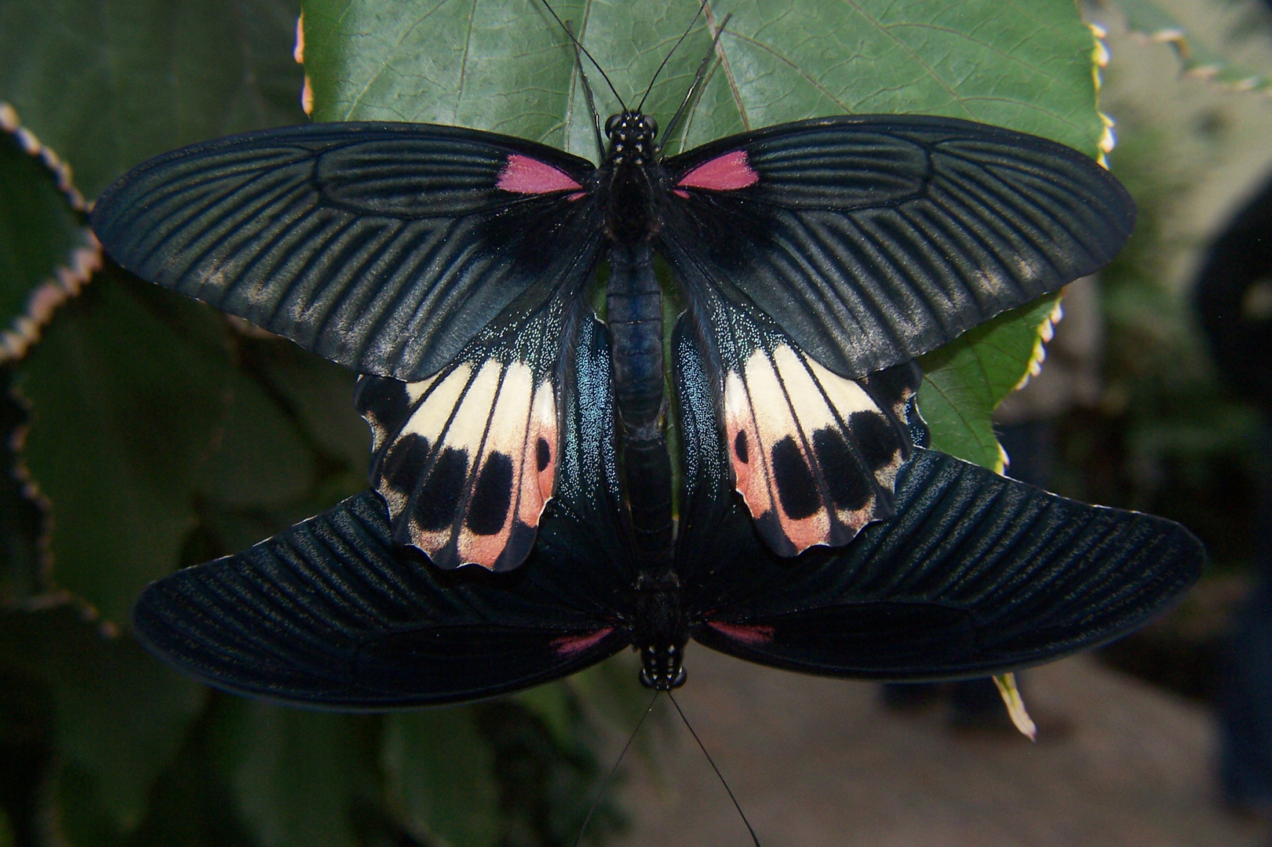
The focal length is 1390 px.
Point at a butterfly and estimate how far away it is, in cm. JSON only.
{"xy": [714, 585], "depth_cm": 17.3}
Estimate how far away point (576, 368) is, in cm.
18.2
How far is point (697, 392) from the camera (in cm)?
17.8
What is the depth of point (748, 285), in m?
0.176
